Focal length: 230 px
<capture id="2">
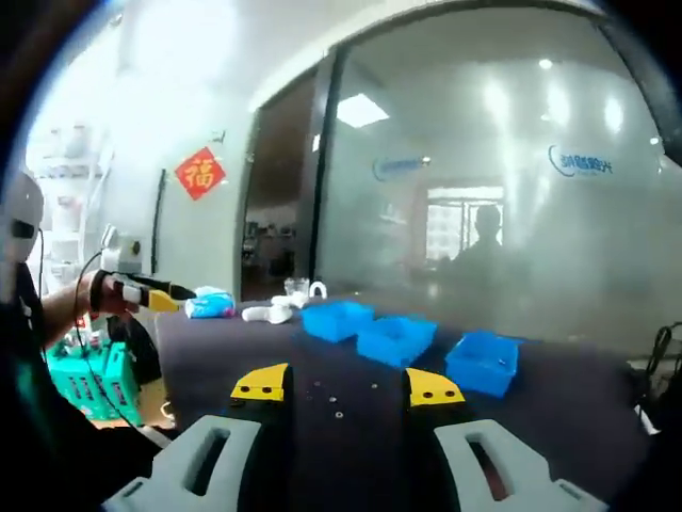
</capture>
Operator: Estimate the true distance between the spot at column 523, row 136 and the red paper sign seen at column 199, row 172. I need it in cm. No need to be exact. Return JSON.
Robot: {"result_cm": 193}
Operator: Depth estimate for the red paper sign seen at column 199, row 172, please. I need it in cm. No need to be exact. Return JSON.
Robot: {"result_cm": 134}
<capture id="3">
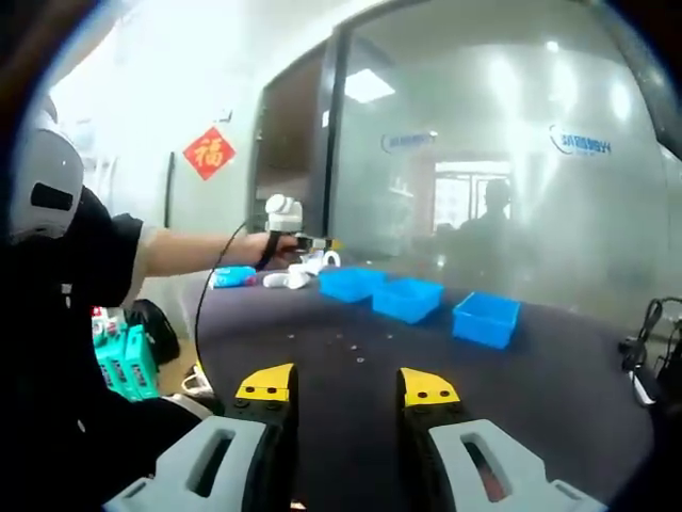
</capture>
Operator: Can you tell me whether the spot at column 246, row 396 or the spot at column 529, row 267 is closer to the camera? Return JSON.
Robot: {"result": "spot at column 246, row 396"}
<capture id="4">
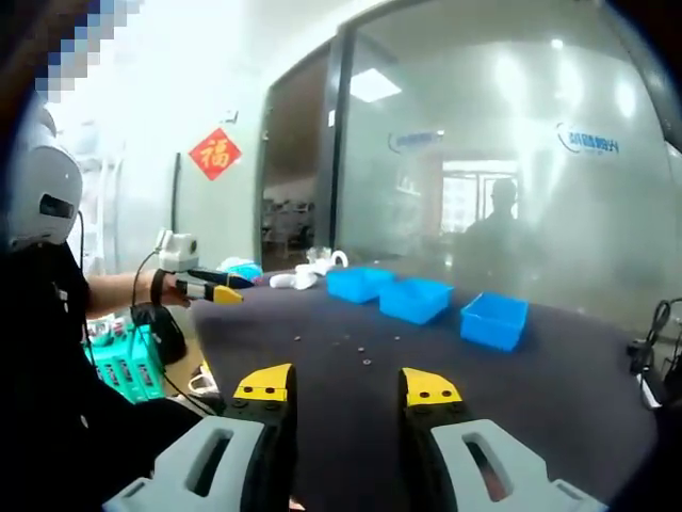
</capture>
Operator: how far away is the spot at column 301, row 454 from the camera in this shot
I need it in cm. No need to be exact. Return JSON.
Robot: {"result_cm": 14}
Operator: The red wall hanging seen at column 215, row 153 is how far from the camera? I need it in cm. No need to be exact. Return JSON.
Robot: {"result_cm": 137}
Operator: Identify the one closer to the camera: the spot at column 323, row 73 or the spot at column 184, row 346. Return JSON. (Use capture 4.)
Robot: {"result": "spot at column 323, row 73"}
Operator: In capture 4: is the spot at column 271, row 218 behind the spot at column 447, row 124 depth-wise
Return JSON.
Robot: {"result": true}
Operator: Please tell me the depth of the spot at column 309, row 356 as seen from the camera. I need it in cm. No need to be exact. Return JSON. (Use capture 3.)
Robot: {"result_cm": 30}
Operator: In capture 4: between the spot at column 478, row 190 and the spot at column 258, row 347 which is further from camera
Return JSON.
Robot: {"result": "spot at column 478, row 190"}
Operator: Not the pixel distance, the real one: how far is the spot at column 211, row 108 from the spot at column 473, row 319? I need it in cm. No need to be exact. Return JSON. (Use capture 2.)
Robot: {"result_cm": 222}
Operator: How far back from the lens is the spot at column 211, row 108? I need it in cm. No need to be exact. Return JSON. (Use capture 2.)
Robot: {"result_cm": 127}
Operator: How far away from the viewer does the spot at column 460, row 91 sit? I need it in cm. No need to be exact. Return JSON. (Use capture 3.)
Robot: {"result_cm": 56}
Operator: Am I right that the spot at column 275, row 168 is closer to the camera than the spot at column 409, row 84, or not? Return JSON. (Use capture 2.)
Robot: {"result": false}
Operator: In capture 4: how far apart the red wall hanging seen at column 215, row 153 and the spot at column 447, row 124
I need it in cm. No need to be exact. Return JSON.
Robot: {"result_cm": 163}
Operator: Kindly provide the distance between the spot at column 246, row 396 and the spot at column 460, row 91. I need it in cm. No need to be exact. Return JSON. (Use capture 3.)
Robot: {"result_cm": 93}
